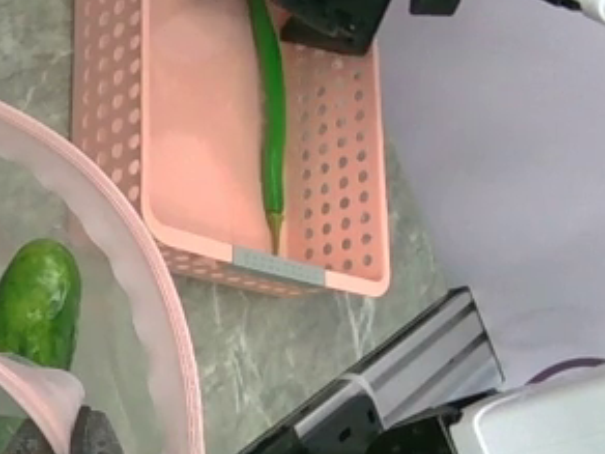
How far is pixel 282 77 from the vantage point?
0.67 metres

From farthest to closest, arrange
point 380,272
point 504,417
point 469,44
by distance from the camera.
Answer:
point 469,44 > point 380,272 > point 504,417

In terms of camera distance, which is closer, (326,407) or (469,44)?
(326,407)

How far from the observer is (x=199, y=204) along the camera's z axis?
60.8cm

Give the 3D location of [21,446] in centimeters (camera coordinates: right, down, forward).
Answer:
(-3.7, 2.9, 11.3)

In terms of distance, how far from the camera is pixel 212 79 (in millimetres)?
644

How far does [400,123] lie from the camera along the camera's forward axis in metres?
0.82

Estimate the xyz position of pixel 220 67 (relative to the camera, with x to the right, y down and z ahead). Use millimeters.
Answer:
(-60, -113, 655)

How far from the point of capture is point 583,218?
763mm

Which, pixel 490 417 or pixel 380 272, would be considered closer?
pixel 490 417

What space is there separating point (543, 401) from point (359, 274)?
0.17 metres

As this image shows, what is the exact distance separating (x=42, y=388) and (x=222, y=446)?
459 mm

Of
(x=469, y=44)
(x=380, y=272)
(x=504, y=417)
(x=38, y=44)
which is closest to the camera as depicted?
(x=504, y=417)

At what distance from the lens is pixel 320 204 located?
66.1 centimetres

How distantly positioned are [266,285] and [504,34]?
0.30 meters

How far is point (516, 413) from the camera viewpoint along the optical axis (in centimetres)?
49.3

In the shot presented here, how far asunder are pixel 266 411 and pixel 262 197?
0.501 feet

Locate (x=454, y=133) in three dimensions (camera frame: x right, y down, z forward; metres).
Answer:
(0.121, -0.075, 0.796)

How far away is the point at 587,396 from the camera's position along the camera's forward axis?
0.47 m

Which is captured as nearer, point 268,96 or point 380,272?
point 380,272

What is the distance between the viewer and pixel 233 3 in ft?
2.23

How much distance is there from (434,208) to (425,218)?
0.01 meters

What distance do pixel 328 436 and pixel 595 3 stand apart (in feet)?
1.10
